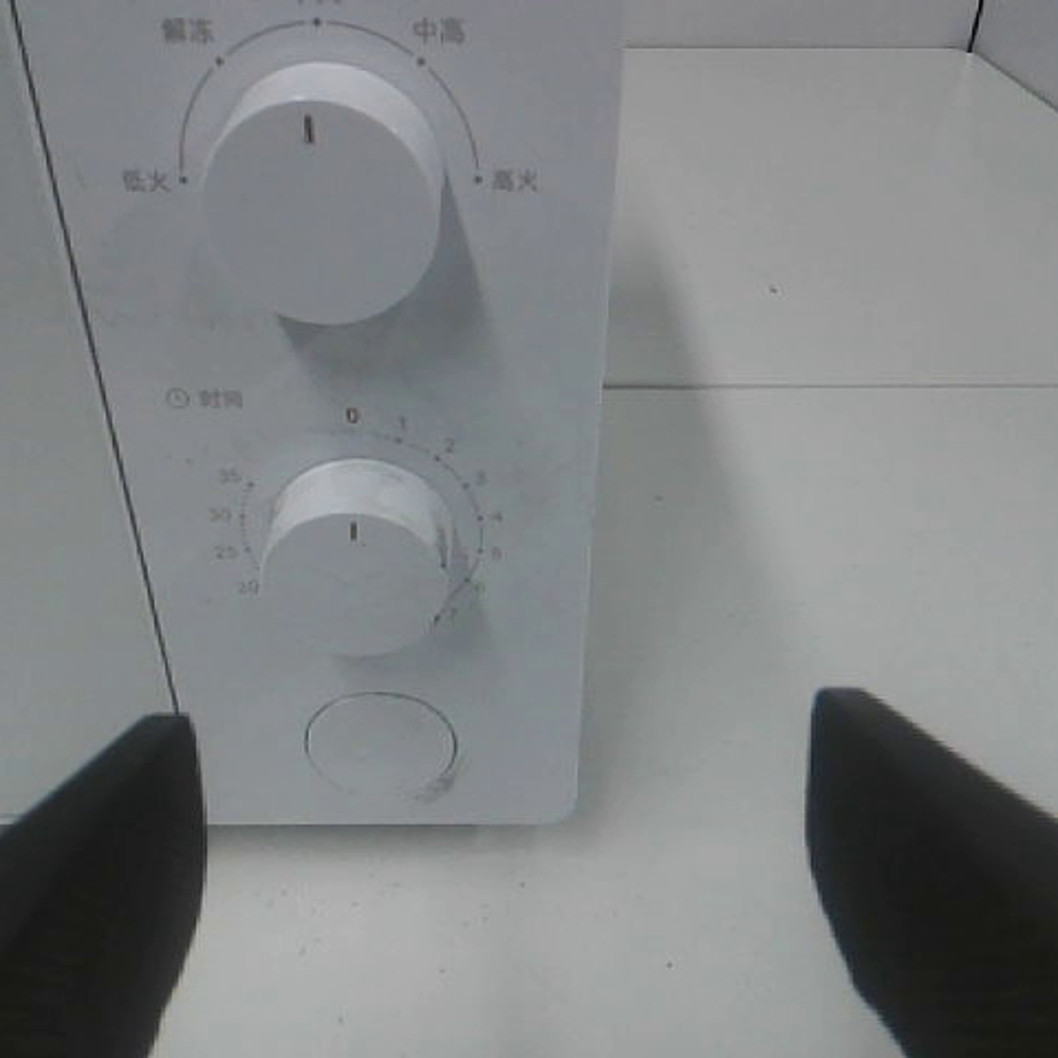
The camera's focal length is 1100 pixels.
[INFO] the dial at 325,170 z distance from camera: 16.7 centimeters
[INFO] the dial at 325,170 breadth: 3.6 centimeters
